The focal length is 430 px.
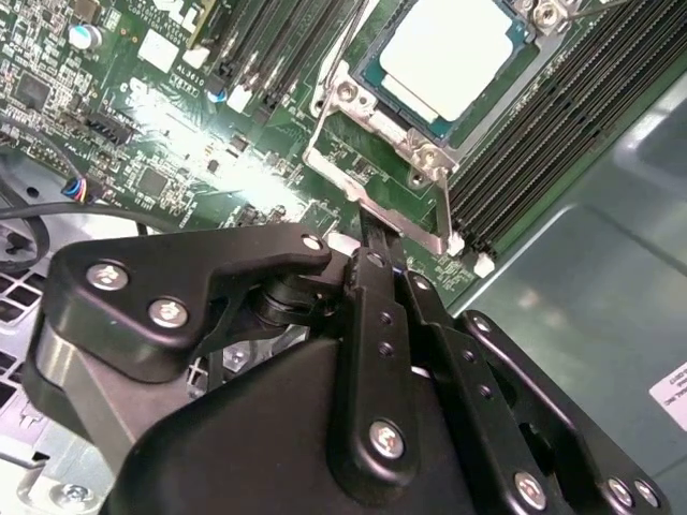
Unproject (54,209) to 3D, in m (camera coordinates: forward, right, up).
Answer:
(0.191, -0.131, 0.021)

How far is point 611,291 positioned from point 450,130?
93 millimetres

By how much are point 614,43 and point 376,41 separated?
102 millimetres

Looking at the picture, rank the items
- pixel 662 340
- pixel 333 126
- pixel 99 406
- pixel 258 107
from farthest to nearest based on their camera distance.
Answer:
pixel 333 126 → pixel 258 107 → pixel 662 340 → pixel 99 406

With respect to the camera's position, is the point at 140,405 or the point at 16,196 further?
the point at 16,196

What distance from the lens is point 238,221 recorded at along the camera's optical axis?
0.694 feet

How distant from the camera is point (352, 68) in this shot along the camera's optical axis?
17.9 cm

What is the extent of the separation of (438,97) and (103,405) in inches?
6.54

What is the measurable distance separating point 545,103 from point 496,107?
0.02 metres

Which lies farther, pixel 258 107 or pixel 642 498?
pixel 258 107

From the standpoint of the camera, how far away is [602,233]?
0.592 ft

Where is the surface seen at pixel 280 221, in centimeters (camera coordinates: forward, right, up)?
(21.2, -3.1, 1.7)

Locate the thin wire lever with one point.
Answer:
(442,208)

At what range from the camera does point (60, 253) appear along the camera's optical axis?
2.70 inches

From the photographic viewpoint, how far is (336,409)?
0.07 m

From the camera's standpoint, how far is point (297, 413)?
0.222 ft

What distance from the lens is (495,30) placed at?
0.557ft

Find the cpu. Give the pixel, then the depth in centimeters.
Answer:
(451, 54), 17.2 centimeters

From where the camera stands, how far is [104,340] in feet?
0.21
